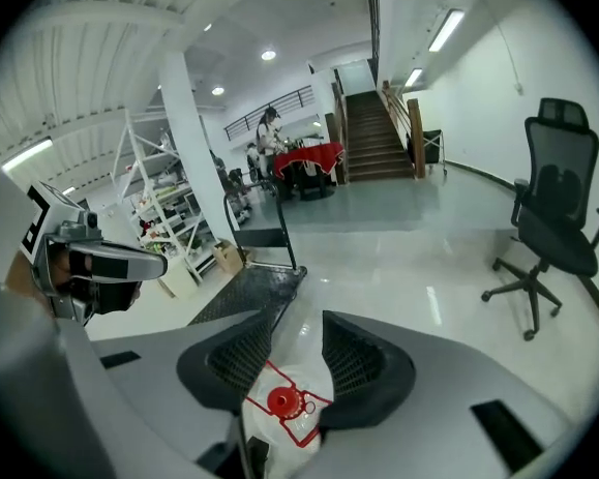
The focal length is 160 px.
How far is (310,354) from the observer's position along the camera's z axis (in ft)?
2.47

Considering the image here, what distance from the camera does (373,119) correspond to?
3.37 m

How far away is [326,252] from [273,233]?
0.62m

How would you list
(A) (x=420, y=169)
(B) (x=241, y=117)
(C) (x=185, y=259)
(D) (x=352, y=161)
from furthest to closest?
1. (B) (x=241, y=117)
2. (D) (x=352, y=161)
3. (A) (x=420, y=169)
4. (C) (x=185, y=259)

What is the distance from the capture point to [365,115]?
363.3 cm

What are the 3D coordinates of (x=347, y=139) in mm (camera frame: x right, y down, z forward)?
(1186, -2477, 3380)

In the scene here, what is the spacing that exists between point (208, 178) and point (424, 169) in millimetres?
3110

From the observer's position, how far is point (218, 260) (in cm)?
160.6

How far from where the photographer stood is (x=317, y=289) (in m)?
1.17

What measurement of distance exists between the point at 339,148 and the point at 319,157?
0.37m

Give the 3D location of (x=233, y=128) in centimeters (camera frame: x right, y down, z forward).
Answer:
(-344.1, -578.4, 674.1)

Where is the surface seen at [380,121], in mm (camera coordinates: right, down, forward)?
(2113, -3055, 3223)

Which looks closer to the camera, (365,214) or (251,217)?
(365,214)

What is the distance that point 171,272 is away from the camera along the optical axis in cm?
127.2

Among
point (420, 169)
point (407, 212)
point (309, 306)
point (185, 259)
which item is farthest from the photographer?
point (420, 169)

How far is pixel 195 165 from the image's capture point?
1.35 m

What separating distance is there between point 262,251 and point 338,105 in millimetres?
4360

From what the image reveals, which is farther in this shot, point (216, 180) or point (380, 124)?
point (380, 124)

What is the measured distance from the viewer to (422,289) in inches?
34.33

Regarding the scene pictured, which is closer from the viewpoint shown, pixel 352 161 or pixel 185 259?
pixel 185 259

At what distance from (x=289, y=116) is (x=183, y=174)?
6.24 m

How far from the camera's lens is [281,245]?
102.0 centimetres

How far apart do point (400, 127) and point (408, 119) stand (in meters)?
0.73
